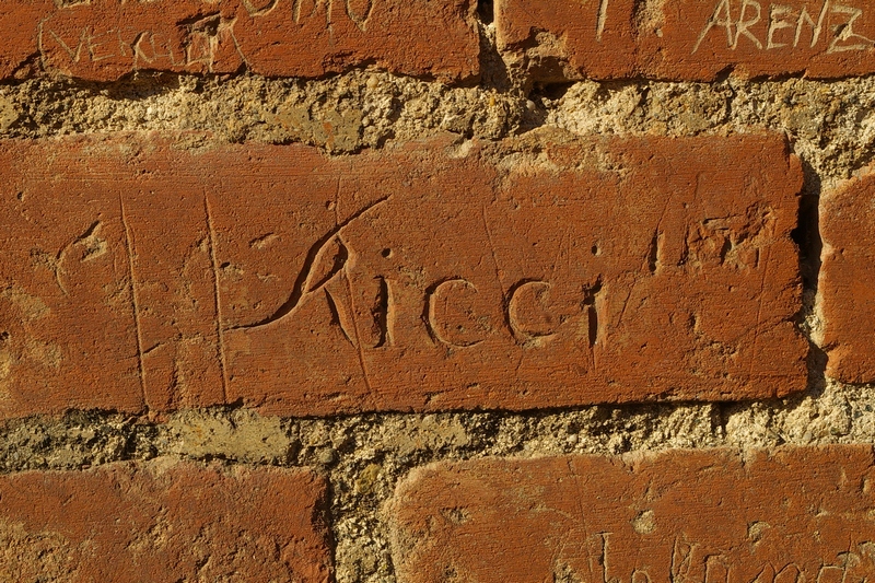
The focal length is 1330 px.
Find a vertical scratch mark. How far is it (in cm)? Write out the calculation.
Location: (133, 300)
Edges: (120, 195), (147, 407)
Span in the image = sqrt((147 - 120)**2 + (407 - 195)**2) = 214 px
Physical span ~ 4.7 cm
Depth = focal length * physical span / span in the image = 1330 * 4.7 / 214 = 29.2 cm
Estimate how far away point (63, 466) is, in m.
0.300
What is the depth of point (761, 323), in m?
0.300
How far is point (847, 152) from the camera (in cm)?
29.9
